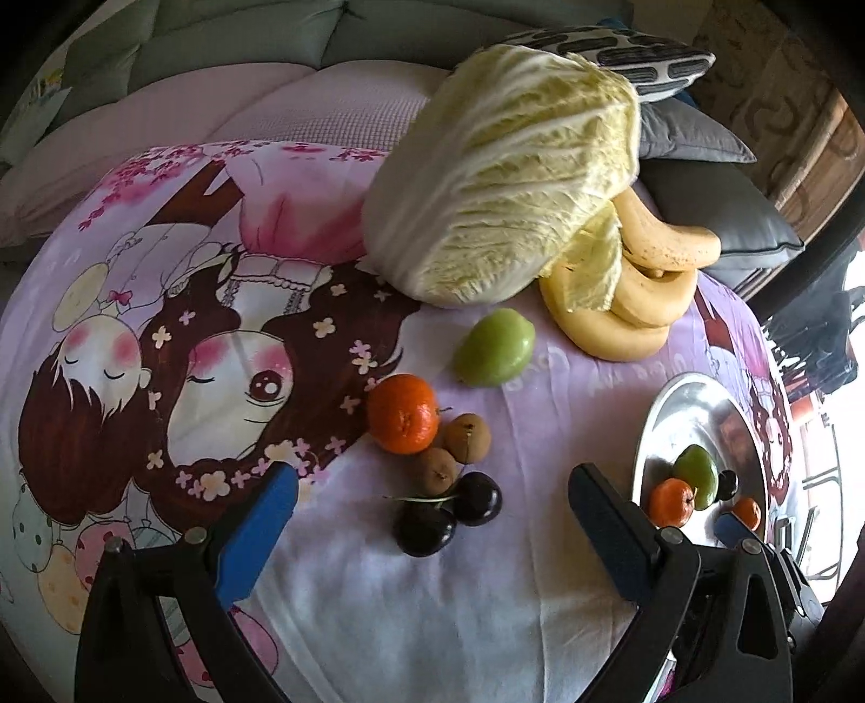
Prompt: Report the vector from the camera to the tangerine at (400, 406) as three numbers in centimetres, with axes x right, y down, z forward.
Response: (-1.4, 1.6, 15.1)

